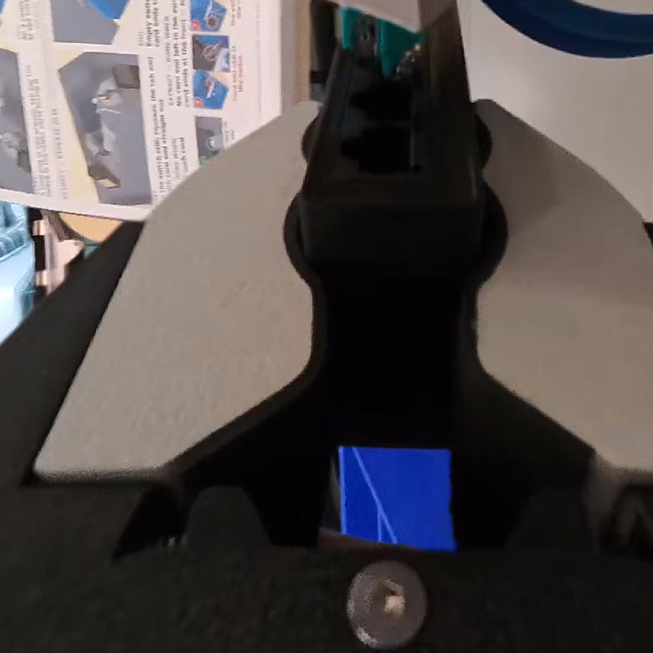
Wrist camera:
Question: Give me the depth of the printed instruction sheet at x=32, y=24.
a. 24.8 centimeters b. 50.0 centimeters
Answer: b.

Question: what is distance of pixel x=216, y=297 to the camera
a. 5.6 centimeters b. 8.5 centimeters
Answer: b.

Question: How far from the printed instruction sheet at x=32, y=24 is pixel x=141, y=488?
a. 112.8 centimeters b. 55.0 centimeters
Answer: b.

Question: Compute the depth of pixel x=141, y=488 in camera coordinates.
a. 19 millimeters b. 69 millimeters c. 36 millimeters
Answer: b.

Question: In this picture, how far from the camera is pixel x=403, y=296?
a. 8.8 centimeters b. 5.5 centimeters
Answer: a.

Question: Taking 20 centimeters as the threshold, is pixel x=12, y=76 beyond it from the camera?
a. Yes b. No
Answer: a.

